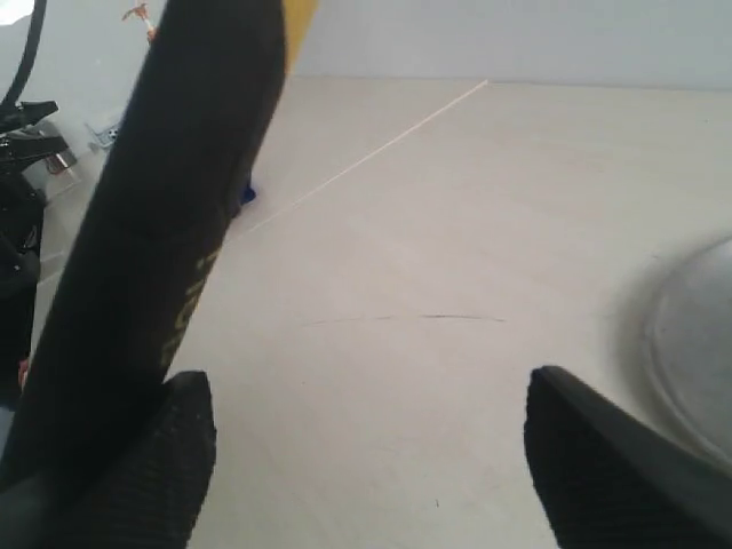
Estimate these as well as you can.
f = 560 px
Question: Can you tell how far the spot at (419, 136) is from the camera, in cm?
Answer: About 75.4 centimeters from the camera.

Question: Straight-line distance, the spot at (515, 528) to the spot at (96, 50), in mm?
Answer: Around 1764 millimeters, point to point.

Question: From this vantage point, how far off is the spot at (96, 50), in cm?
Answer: Estimated at 164.7 centimeters.

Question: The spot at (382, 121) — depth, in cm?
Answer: Estimated at 86.5 centimeters.

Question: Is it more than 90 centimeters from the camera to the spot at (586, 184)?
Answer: No.

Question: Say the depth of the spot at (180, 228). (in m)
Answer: Estimated at 0.081 meters.

